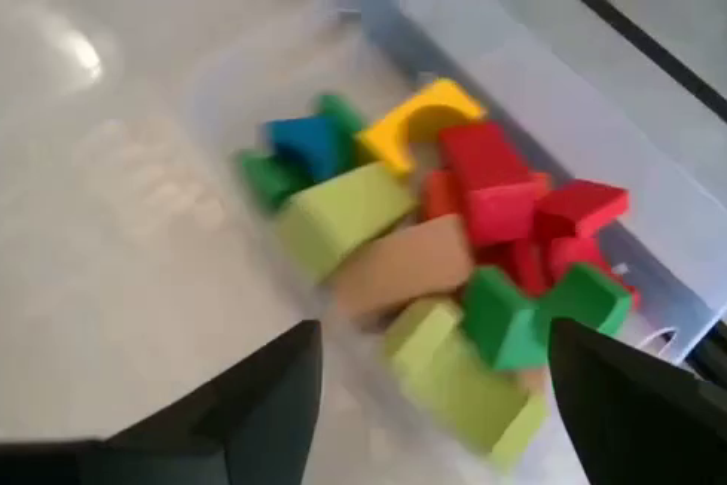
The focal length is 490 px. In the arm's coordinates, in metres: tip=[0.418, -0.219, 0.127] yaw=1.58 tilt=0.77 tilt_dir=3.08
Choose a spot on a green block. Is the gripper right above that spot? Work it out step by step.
Green block: pixel (341, 213)
Spot straight below the gripper: (389, 414)
Gap right in the picture ≈ -0.024 m
Gap up in the picture ≈ 0.069 m
Picture right, in the arm's axes = (cos(yaw), sin(yaw)) = (cos(1.58), sin(1.58)) = (-0.009, 1.000)
Picture up, in the arm's axes = (-sin(yaw), cos(yaw)) = (-1.000, -0.009)
Move = gap right · picture right + gap up · picture up = -0.024 · (-0.009, 1.000) + 0.069 · (-1.000, -0.009) = (-0.069, -0.025) m
New position = tip + move = (0.418, -0.219) + (-0.069, -0.025) = (0.349, -0.244) m
Length of the move = √((-0.069)² + (-0.025)²) = 0.073 m
Lined up (within 0.02 m)? 0.073 ≥ 0.02, so no
